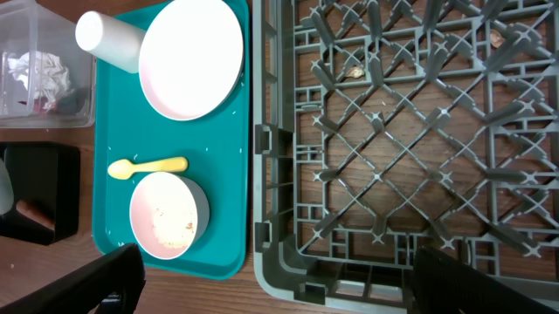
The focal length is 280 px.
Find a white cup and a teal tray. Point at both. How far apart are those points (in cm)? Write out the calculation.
White cup: pixel (109, 38), depth ≈ 40.0 cm
Teal tray: pixel (138, 136), depth ≈ 46.9 cm
Difference across the image ≈ 13.5 cm
Depth difference = 46.9 − 40.0 = 6.9 cm
Straight-line distance = √(difference across the image² + depth difference²) = √(13.5² + 6.9²) = 15.2 cm
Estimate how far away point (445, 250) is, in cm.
29.6
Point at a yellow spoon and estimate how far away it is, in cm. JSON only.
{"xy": [123, 168], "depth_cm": 45.9}
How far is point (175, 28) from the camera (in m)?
0.427
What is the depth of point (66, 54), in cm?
47.5
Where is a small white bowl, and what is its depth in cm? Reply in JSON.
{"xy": [163, 190], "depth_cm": 41.1}
